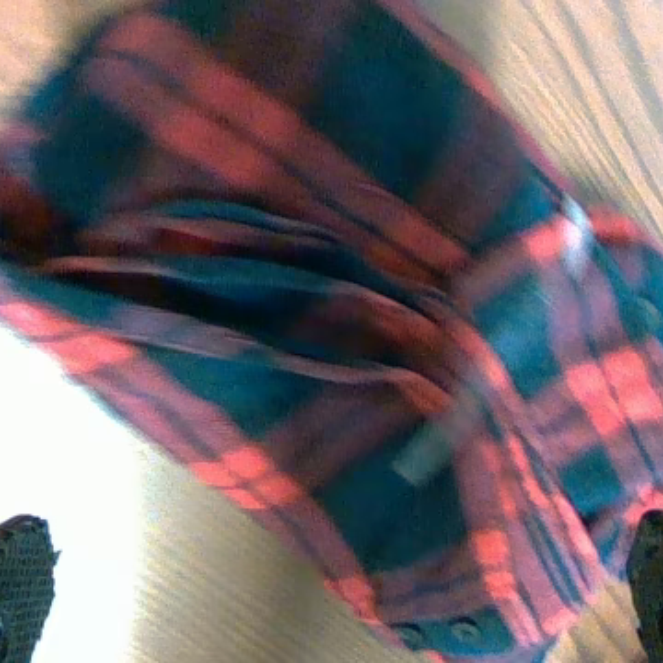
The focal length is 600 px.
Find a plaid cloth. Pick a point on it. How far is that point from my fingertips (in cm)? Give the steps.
Where the fingertips would meet: at (323, 544), depth ~ 9.5 cm
Plaid cloth: at (264, 221), depth ~ 18.6 cm
Forward = object depth - fingertip depth = 18.6 - 9.5 = 9.1 cm
Right of the fingertips ~ -1.9 cm
Down from the fingertips ~ -6.8 cm
Straight-line distance = sqrt(forward**2 + right**2 + down**2) = sqrt(9.1**2 + (-1.9)**2 + (-6.8)**2) = 11.5 cm
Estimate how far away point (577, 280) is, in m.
0.229
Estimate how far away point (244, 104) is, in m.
0.179
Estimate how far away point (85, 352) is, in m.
0.180
